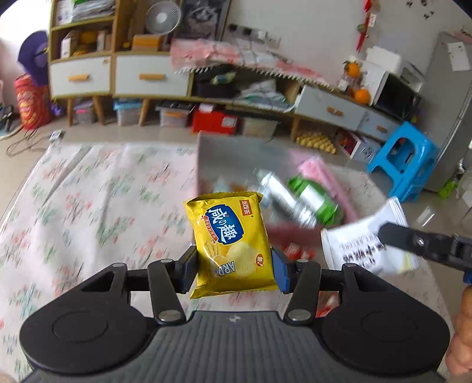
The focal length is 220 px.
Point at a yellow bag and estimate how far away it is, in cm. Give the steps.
Pixel: (235, 259)
Edges: (222, 192), (233, 292)
Apparent size = sqrt((233 - 222)^2 + (292 - 192)^2) = 101 px
Real size ≈ 6.9 cm
Distance = focal length * real size / apparent size = 220 * 6.9 / 101 = 15.0 cm
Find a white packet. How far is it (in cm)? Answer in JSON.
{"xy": [354, 242], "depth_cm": 15.9}
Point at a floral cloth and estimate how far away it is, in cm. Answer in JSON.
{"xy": [91, 208], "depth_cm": 25.6}
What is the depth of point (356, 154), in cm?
129.4
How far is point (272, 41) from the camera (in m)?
1.007
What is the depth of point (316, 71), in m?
1.147
